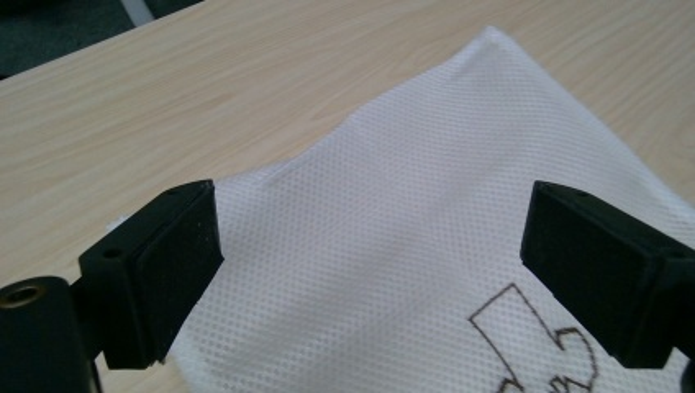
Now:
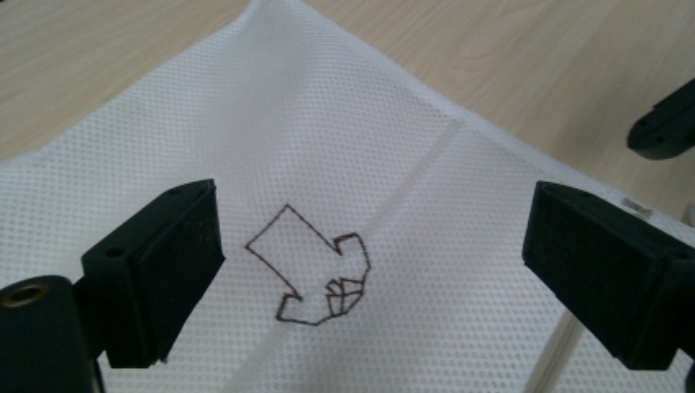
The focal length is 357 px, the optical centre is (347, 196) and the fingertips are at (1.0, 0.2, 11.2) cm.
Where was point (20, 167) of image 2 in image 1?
[256, 184]
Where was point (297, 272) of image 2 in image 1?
[519, 359]
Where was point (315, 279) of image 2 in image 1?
[537, 370]
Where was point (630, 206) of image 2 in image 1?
out of view
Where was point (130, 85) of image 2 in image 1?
[349, 115]
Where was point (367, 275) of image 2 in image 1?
[595, 383]
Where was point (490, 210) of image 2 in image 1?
out of view
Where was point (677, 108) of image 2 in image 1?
out of view
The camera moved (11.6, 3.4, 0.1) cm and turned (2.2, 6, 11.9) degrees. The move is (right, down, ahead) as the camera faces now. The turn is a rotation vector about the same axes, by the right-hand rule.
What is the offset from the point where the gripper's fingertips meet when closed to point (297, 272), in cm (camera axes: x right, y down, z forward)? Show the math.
Match in image 1: (519, 359)
Lens distortion: small
Corrected for the turn = (519, 359) rotated by (-2.2, -6, -11.9) degrees = (507, 333)
Disparity in x = 507 − 297 = 210 px
Pixels from centre = 507 − 347 = 160 px
Depth = (focal length × move right − pixels from centre × move ahead) / disparity = (357 × 11.6 − 160 × 0.1) / 210 = (4141.2 − 16) / 210 = 4125.2 / 210 = 19.6 cm
Right of the camera = (x − centre x) × depth / focal length = (297 − 347) × 19.6 / 357 = -2.7 cm
Down from the camera = (y − centre y) × depth / focal length = (272 − 196) × 19.6 / 357 = 4.2 cm
From the fingertips = (right, down, depth) − fingertips = (-2.7, 4.2, 19.6) − (1.0, 0.2, 11.2) = (-3.7, 4.0, 8.4) cm
Between the fingers? no
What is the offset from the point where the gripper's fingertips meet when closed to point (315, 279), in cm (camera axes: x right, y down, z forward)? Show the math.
Match in image 1: (537, 370)
Lens distortion: small
Corrected for the turn = (537, 370) rotated by (-2.2, -6, -11.9) degrees = (526, 339)
Disparity in x = 526 − 315 = 211 px
Pixels from centre = 526 − 347 = 179 px
Depth = (focal length × move right − pixels from centre × move ahead) / disparity = (357 × 11.6 − 179 × 0.1) / 211 = (4141.2 − 17.9) / 211 = 4123.3 / 211 = 19.5 cm
Right of the camera = (x − centre x) × depth / focal length = (315 − 347) × 19.5 / 357 = -1.7 cm
Down from the camera = (y − centre y) × depth / focal length = (279 − 196) × 19.5 / 357 = 4.5 cm
From the fingertips = (right, down, depth) − fingertips = (-1.7, 4.5, 19.5) − (1.0, 0.2, 11.2) = (-2.7, 4.3, 8.3) cm
Between the fingers? no
